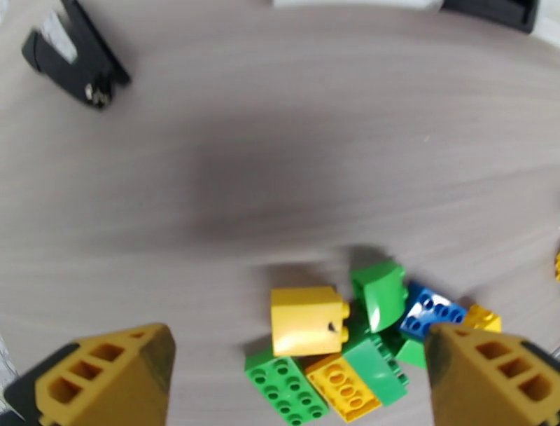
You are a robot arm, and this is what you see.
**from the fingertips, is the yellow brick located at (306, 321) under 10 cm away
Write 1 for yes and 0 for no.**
1

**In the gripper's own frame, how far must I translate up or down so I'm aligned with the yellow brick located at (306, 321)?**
down: 4.0 cm

